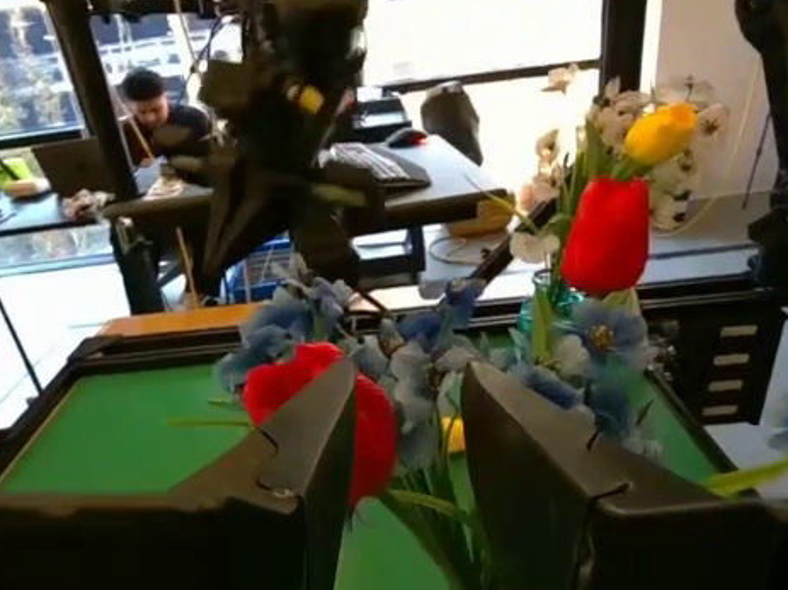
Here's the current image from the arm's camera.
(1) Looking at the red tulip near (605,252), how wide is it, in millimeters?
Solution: 30 millimeters
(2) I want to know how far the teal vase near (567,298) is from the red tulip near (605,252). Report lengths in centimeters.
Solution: 3.1 centimeters
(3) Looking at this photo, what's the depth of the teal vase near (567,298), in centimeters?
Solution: 24.1 centimeters
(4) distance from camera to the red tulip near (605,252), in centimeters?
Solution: 21.7 centimeters
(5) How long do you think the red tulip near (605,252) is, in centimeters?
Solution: 4.9 centimeters
